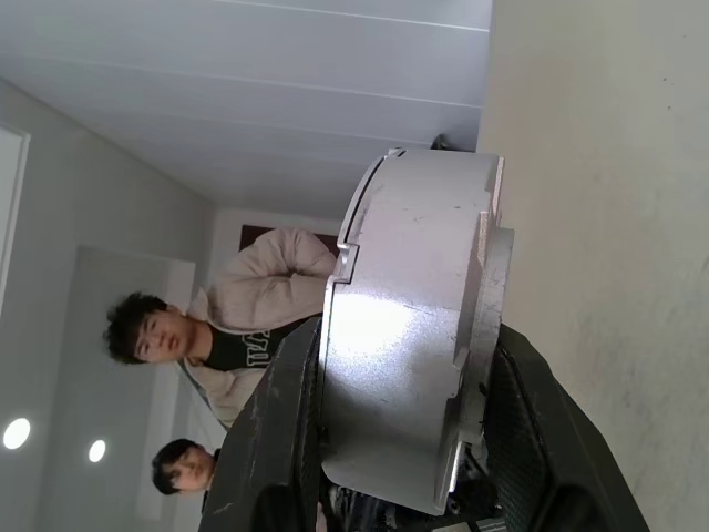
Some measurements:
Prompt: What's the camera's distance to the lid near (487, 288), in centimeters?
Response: About 8.2 centimeters

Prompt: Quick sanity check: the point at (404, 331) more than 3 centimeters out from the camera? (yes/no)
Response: Yes

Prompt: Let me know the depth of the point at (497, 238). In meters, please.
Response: About 0.088 meters

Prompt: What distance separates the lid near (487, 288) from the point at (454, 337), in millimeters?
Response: About 14 millimeters

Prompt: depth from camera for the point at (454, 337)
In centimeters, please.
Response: About 7.3 centimeters

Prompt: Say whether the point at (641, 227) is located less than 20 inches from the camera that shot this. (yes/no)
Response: Yes

